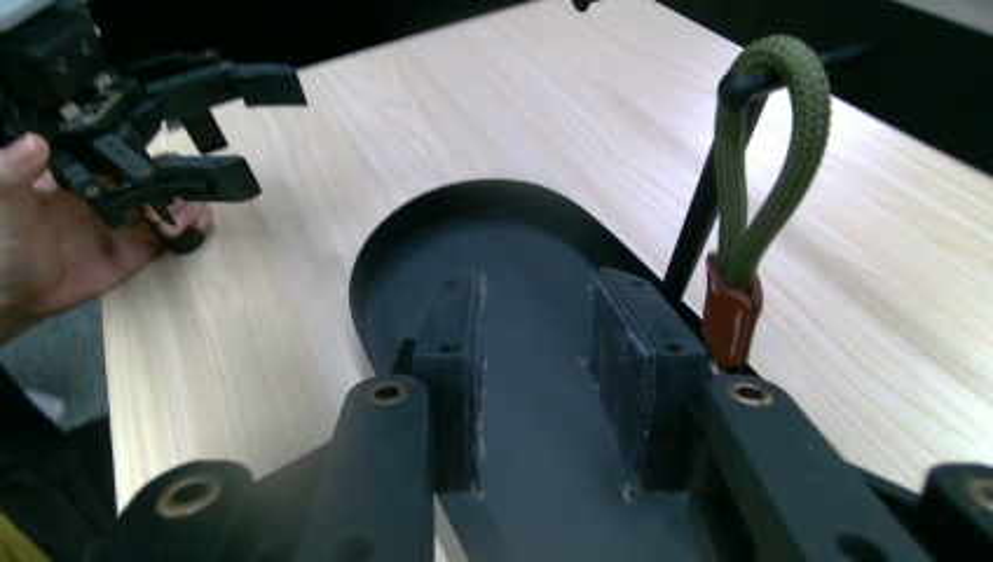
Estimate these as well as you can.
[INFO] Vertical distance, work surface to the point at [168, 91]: 4 inches
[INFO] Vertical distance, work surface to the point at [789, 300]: 0 inches
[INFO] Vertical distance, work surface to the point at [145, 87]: 4 inches
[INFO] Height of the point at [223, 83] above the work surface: 4 inches
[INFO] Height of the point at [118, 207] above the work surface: 4 inches
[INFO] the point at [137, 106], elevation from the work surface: 4 inches
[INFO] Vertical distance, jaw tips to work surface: 6 inches
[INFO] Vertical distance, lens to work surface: 10 inches
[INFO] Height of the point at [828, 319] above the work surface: 0 inches
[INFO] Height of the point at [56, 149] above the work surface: 4 inches
